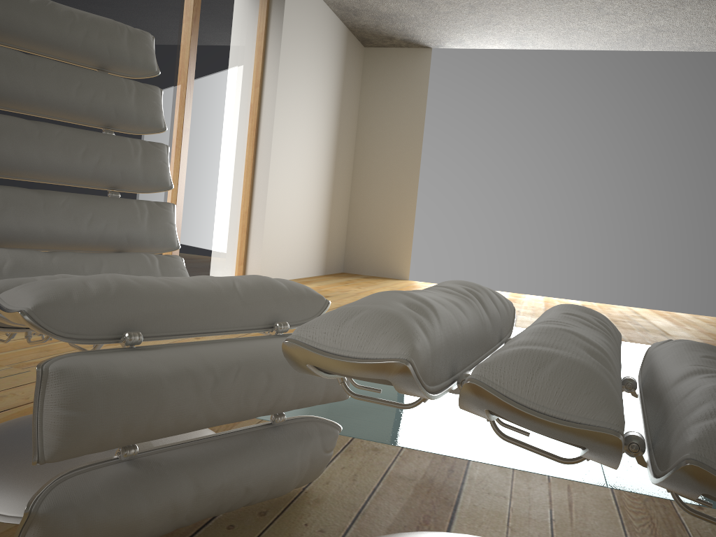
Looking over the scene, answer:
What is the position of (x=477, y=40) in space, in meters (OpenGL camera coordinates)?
(1.17, 2.06, -6.11)

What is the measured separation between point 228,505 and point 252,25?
163 inches

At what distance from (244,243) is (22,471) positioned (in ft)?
12.3

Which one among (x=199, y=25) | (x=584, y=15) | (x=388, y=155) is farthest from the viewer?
(x=388, y=155)

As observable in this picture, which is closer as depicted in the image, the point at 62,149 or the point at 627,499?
the point at 627,499

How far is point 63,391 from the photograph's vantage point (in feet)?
2.46

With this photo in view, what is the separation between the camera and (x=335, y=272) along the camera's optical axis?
258 inches

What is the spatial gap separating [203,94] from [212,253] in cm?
108

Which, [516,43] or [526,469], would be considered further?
[516,43]

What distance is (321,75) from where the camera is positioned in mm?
5575

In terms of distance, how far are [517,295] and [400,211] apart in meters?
1.50

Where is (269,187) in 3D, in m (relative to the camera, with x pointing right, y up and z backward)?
(-0.68, 0.48, -4.76)

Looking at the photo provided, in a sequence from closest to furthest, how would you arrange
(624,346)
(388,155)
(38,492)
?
(38,492)
(624,346)
(388,155)

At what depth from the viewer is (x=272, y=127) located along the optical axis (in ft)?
15.5

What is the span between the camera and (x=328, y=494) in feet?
3.80

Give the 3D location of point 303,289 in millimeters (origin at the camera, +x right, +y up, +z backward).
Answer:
(-104, -74, -1172)

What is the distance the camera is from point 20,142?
1.29 m

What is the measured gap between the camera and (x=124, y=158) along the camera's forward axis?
1.46 metres

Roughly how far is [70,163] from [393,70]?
560 centimetres

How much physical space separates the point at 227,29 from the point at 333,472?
11.9ft

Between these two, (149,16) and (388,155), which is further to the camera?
(388,155)

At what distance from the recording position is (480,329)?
30.3 inches

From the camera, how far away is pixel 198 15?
3822 millimetres
